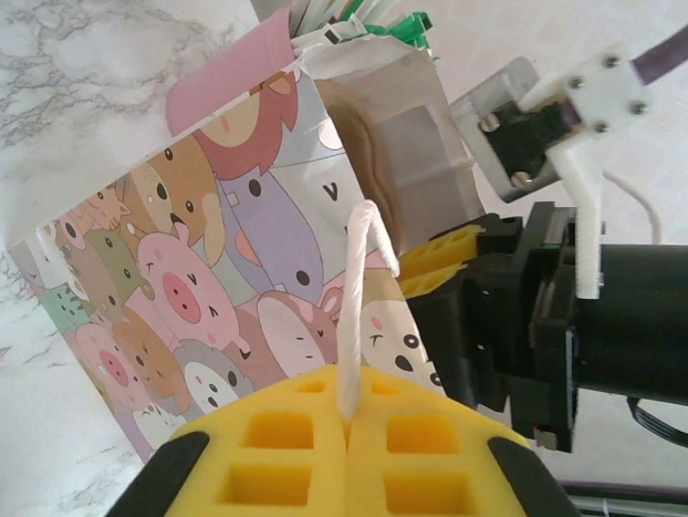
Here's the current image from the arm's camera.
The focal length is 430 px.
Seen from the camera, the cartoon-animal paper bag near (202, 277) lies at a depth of 180 mm.
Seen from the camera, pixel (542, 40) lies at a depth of 478 mm.
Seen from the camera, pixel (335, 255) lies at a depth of 135 mm.
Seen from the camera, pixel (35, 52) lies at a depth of 320 mm.
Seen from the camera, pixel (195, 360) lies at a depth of 217 mm.
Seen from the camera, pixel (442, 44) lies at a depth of 526 mm.
